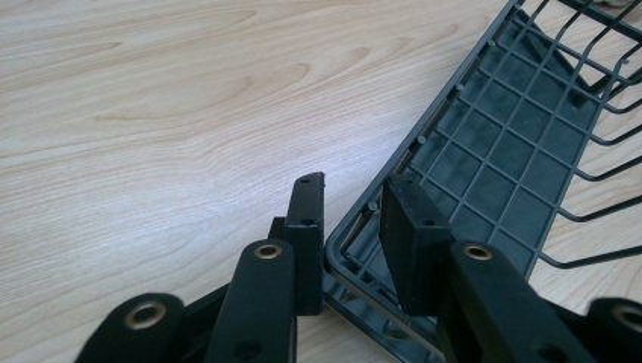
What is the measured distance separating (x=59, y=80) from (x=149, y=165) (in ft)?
0.291

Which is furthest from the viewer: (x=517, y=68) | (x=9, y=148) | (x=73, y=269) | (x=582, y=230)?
(x=517, y=68)

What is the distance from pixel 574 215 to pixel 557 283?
44 millimetres

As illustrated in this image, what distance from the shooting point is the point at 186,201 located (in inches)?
7.40

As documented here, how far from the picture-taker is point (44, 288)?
0.534 ft

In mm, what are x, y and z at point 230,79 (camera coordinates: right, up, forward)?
(-62, 71, 226)

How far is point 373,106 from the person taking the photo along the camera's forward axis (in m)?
0.230

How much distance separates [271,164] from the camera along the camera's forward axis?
0.203m

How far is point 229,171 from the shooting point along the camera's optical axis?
0.650 feet

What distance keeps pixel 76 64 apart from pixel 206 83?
8.7 cm

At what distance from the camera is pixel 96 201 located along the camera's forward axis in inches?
7.18

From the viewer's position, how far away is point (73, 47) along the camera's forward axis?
0.728 ft

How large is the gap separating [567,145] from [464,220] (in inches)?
4.06

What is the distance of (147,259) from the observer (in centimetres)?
17.4

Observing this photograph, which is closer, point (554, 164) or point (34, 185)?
point (34, 185)

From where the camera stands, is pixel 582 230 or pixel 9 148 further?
pixel 582 230

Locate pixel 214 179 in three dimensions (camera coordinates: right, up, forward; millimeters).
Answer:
(-64, 2, 195)

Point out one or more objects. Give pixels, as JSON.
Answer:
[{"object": "basket", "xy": [501, 152]}]
